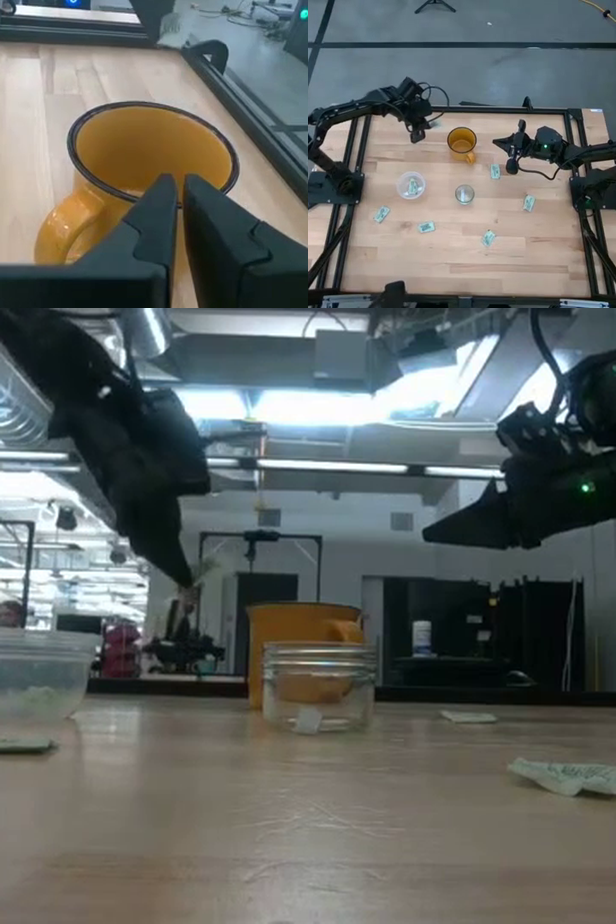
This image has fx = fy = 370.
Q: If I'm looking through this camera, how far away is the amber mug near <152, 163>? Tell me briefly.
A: Somewhere near 29.4 cm.
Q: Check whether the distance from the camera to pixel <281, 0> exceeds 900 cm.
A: No
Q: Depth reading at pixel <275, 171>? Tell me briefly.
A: Roughly 40.4 cm.
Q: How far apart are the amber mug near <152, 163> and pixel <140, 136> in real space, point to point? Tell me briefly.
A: I get 2.5 cm.
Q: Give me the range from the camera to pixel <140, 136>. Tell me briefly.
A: Around 28.4 cm.
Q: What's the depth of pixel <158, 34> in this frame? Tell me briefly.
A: Roughly 32.9 cm.
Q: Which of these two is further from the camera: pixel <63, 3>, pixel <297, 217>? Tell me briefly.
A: Pixel <63, 3>, I'd say.
